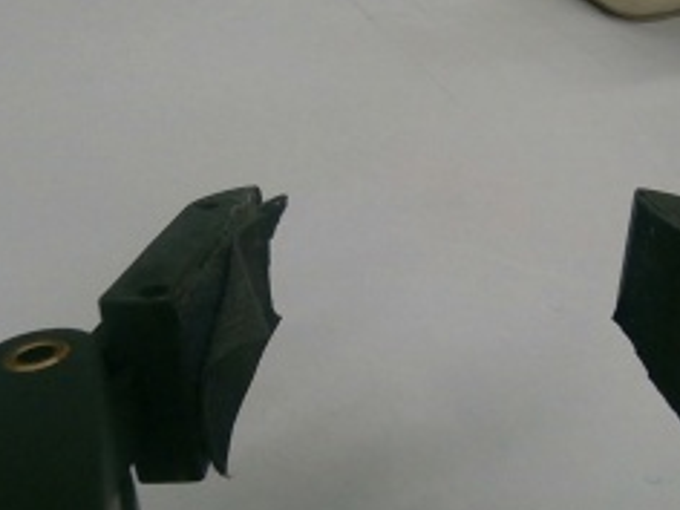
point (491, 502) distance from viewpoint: 0.14 metres
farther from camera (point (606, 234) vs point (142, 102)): point (142, 102)
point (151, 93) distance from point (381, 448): 0.16 metres
